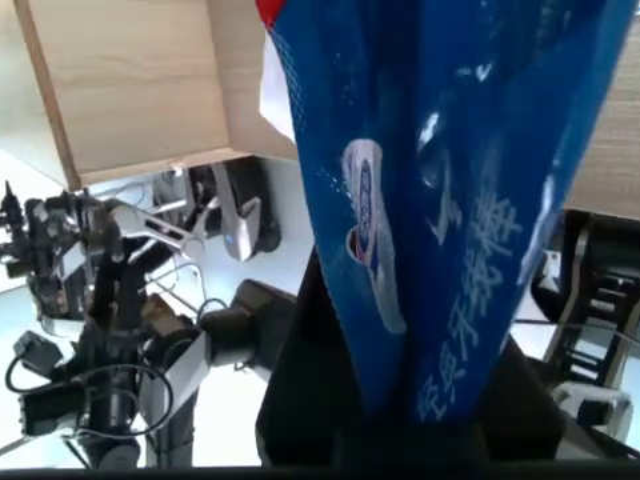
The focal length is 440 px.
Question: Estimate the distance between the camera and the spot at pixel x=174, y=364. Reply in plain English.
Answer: From the viewpoint of this photo, the spot at pixel x=174, y=364 is 56.0cm away.

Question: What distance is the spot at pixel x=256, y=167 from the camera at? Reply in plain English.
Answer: In camera coordinates, the spot at pixel x=256, y=167 has a depth of 198.5cm.

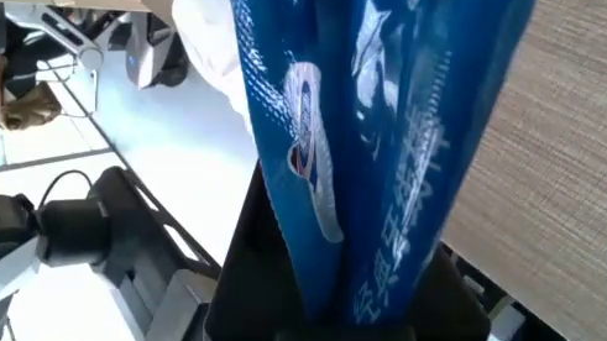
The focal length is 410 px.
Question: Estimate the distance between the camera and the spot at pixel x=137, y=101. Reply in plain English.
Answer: From the viewpoint of this photo, the spot at pixel x=137, y=101 is 221.7cm away.

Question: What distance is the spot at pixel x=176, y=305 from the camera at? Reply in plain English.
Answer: In camera coordinates, the spot at pixel x=176, y=305 has a depth of 41.1cm.

